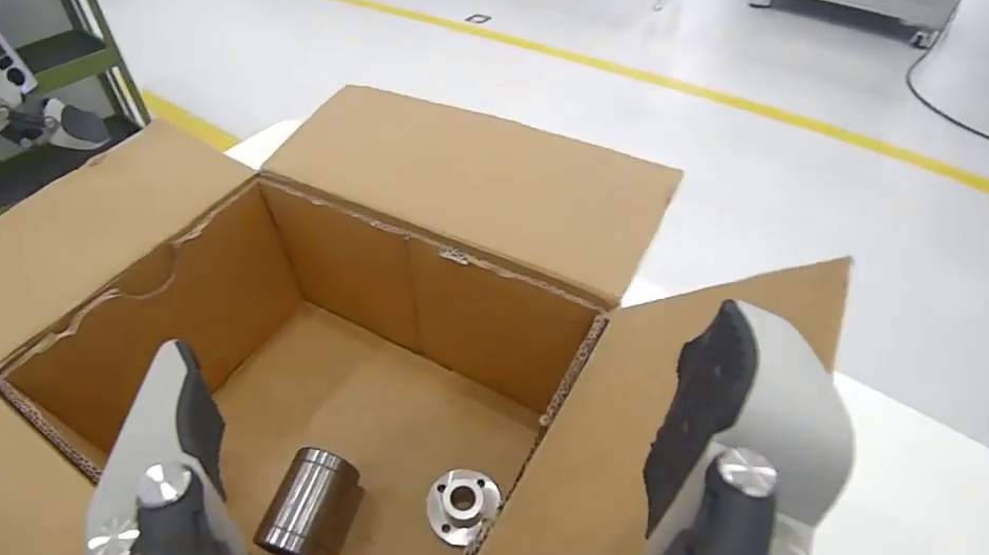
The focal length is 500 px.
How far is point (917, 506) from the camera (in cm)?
36.5
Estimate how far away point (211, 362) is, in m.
0.442
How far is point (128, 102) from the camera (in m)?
1.605
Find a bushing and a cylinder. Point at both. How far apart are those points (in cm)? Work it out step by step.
Bushing: pixel (463, 499), depth ≈ 38.1 cm
Cylinder: pixel (308, 504), depth ≈ 32.8 cm
Offset across the image ≈ 10.3 cm
Depth offset = 38.1 - 32.8 = 5.3 cm
Distance = √(offset across the image² + depth offset²) = √(10.3² + 5.3²) = 11.6 cm
